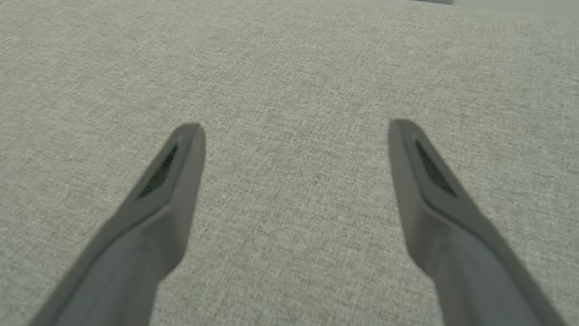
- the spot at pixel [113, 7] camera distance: 32.5cm.
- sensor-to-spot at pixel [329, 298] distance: 15.8cm.
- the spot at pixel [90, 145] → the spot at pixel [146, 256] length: 15.7cm.
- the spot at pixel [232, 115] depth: 22.3cm.
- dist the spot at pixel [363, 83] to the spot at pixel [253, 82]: 5.7cm.
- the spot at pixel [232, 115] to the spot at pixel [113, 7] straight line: 17.1cm.
